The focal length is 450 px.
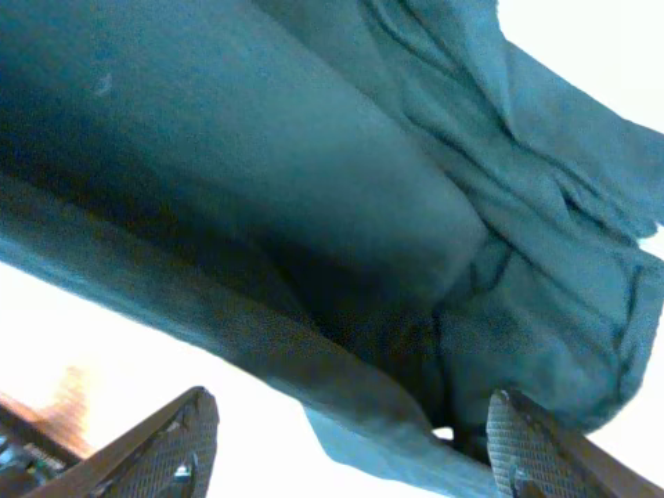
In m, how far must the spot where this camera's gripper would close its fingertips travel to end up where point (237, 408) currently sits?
0.327

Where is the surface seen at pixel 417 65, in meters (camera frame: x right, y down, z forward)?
(0.051, -0.110, 0.267)

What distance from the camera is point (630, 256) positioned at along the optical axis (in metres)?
0.264

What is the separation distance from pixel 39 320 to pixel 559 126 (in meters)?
0.489

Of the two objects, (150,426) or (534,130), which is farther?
(534,130)

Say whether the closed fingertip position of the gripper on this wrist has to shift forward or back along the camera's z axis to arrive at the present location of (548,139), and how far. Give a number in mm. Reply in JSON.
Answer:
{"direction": "forward", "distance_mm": 160}

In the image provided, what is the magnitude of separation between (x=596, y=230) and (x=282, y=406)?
0.889 feet

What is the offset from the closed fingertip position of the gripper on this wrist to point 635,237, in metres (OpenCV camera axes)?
(0.181, -0.042, 0.169)

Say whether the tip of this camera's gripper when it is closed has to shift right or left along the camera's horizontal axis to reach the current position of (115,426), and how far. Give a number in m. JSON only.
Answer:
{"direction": "left", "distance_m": 0.214}

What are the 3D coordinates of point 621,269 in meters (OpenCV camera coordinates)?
(0.180, 0.012, 0.269)

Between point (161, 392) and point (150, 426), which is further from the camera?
point (161, 392)

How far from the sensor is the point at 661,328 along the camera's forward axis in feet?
0.895

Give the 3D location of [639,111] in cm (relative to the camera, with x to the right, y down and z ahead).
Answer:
(18.4, -8.2, 25.8)

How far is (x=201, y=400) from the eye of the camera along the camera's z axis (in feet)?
0.293

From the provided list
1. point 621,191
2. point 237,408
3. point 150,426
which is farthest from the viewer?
point 237,408

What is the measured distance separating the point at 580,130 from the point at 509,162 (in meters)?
0.043

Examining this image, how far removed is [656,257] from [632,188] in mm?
49

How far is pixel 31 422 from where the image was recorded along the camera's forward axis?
0.483 m

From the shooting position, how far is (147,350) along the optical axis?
0.415 m

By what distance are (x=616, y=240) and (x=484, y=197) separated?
0.277 ft

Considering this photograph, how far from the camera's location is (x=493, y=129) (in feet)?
0.868

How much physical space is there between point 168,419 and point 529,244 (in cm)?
25.0

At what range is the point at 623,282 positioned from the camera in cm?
26.9

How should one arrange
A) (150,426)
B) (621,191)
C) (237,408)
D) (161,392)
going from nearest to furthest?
(150,426), (621,191), (237,408), (161,392)

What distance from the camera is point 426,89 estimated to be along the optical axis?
26.6cm

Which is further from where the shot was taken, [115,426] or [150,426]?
[115,426]

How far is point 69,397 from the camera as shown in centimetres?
45.9
